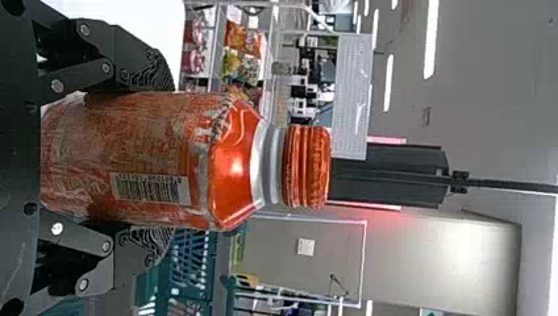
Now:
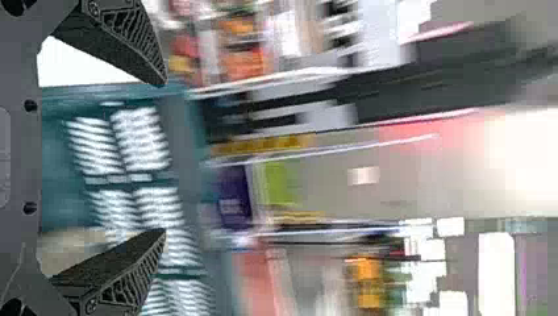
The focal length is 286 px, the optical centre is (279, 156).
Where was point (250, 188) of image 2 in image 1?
hidden
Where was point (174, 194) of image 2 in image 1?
hidden
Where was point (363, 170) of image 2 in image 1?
[306, 241]
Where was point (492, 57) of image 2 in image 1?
[426, 170]
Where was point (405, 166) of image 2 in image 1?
[345, 244]
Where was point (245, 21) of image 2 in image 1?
[244, 90]
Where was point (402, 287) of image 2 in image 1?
out of view
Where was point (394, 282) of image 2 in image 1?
out of view
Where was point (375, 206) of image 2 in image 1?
[313, 277]
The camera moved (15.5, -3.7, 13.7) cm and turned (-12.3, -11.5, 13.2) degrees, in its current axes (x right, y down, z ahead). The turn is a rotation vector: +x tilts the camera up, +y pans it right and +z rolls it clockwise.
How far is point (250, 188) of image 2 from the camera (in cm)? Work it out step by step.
Same point in image 1: hidden, so can't triangulate
Estimated depth ≈ 206.5 cm
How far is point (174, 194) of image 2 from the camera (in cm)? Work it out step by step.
Same point in image 1: hidden, so can't triangulate
Estimated depth ≈ 43.2 cm
